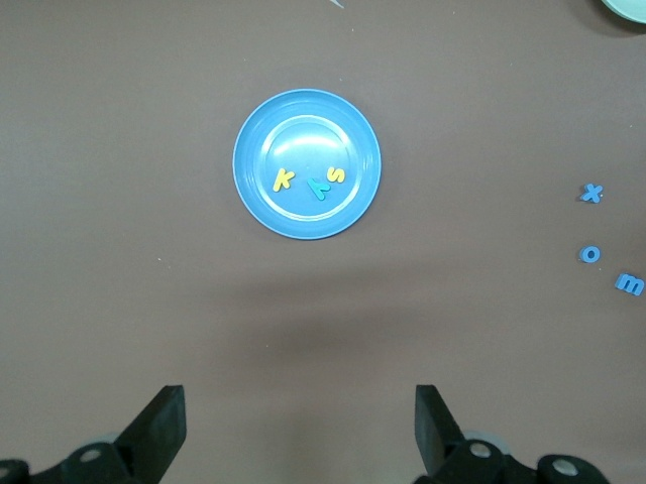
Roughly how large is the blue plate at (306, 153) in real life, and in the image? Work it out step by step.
Physical span ≈ 19.8 cm
Opposite edges: (306, 89), (306, 238)
Apparent span = 238 - 89 = 149 px
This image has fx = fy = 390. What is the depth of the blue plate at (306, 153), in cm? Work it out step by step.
Distance = focal length × physical span / apparent span = 390 × 19.8 / 149 = 51.8 cm
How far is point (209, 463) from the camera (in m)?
0.613
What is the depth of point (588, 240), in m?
0.564
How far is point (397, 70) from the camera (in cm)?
52.7
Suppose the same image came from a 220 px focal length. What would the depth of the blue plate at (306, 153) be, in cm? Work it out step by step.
Distance = focal length × physical span / apparent span = 220 × 19.8 / 149 = 29.2 cm
